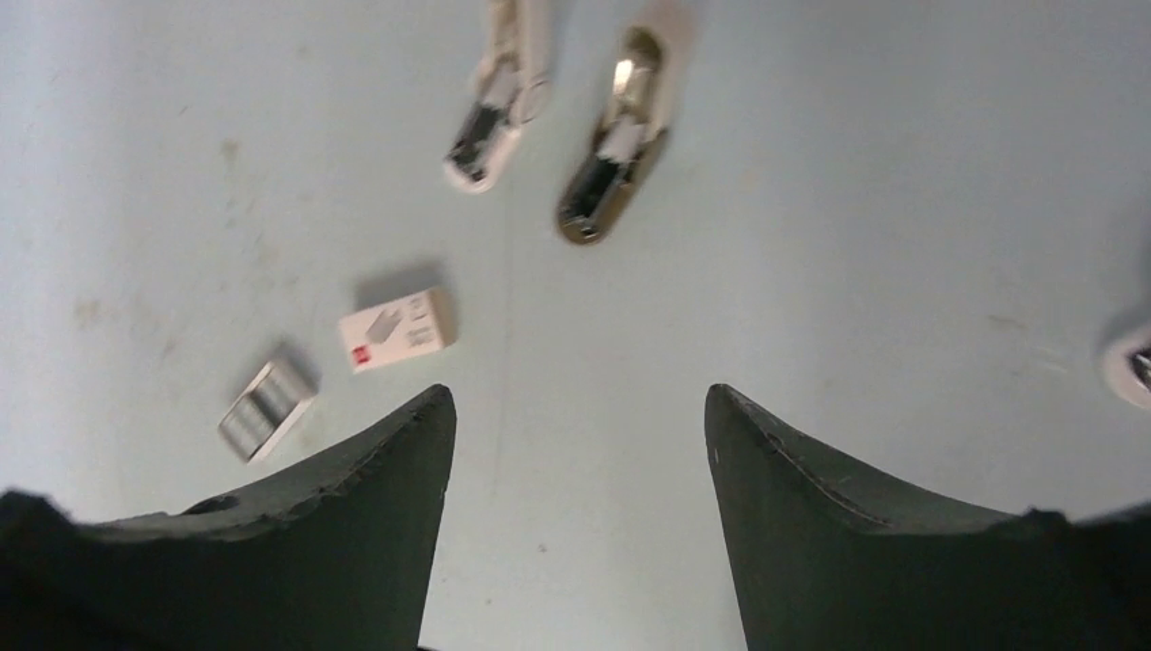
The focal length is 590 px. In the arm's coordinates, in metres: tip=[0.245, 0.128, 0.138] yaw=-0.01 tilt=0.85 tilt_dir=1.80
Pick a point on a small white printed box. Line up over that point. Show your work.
Small white printed box: pixel (397, 331)
Where the gripper would land: (655, 346)
Gap right in the picture ≈ -0.126 m
Gap up in the picture ≈ 0.008 m
Picture right, in the arm's axes = (cos(yaw), sin(yaw)) = (cos(-0.01), sin(-0.01)) = (1.000, -0.010)
Picture up, in the arm's axes = (-sin(yaw), cos(yaw)) = (0.010, 1.000)
Move = gap right * picture right + gap up * picture up = -0.126 * (1.000, -0.010) + 0.008 * (0.010, 1.000) = (-0.126, 0.009) m
New position = tip + move = (0.245, 0.128) + (-0.126, 0.009) = (0.119, 0.137) m
Length of the move = sqrt((-0.126)^2 + 0.009^2) = 0.126 m
Lined up to begin with (within 0.02 m)? 0.126 >= 0.02, so no
